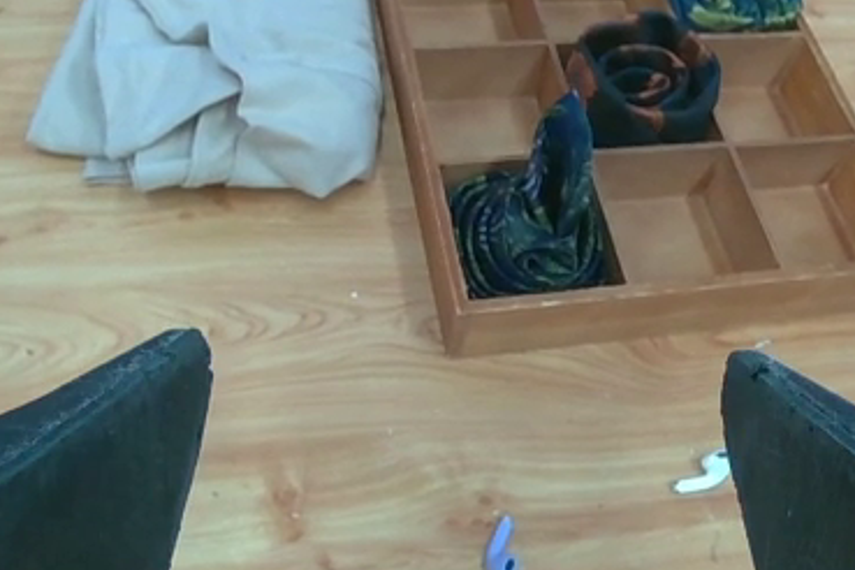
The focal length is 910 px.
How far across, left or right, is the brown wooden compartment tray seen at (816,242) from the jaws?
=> right 20.2 centimeters
